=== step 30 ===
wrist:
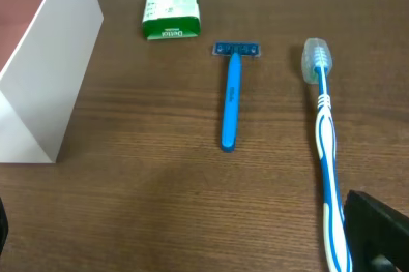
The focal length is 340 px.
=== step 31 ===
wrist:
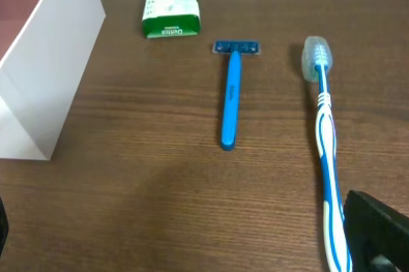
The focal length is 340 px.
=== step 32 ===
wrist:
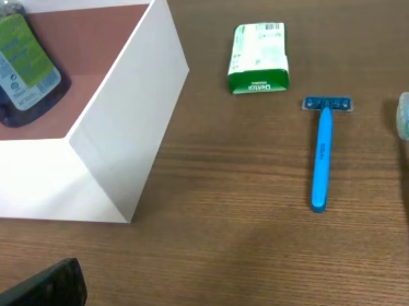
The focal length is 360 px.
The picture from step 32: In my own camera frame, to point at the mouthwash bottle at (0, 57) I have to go up.
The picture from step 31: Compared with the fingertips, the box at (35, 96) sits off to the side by 10 centimetres to the left.
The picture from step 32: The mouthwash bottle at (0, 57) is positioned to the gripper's left.
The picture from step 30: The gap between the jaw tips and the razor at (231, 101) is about 18 centimetres.
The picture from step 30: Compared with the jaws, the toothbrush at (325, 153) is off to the right.
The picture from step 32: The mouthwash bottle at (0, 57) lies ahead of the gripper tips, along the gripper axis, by 24 centimetres.
